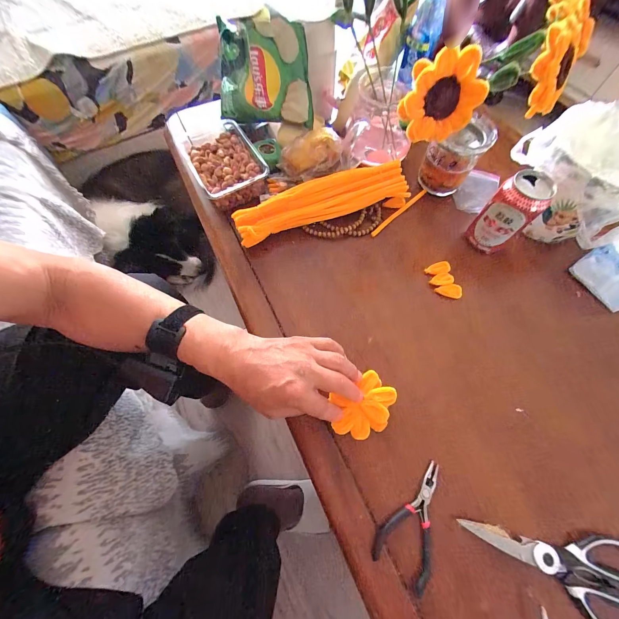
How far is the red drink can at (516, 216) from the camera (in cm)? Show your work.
Edges: (546, 174), (473, 247)
Actual size across the line of sight: about 15.9 cm
Apparent size = sqrt((546 - 473)^2 + (247 - 174)^2) = 103 px
Focal length: about 270 px
Depth = focal length * actual size / apparent size = 270 * 15.9 / 103 = 41.7 cm
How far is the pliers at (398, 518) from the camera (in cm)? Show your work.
Edges: (429, 461), (420, 598)
Actual size across the line of sight: about 15.5 cm
Apparent size = sqrt((429 - 420)^2 + (598 - 461)^2) = 137 px
Depth = focal length * actual size / apparent size = 270 * 15.5 / 137 = 30.5 cm
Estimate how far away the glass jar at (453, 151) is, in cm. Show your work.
Edges: (485, 115), (424, 189)
Actual size across the line of sight: about 16.9 cm
Apparent size = sqrt((485 - 424)^2 + (189 - 115)^2) = 96 px
Depth = focal length * actual size / apparent size = 270 * 16.9 / 96 = 47.5 cm
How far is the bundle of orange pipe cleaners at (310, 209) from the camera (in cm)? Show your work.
Edges: (235, 228), (402, 175)
Actual size across the line of sight: about 29.6 cm
Apparent size = sqrt((402 - 235)^2 + (228 - 175)^2) = 175 px
Depth = focal length * actual size / apparent size = 270 * 29.6 / 175 = 45.7 cm
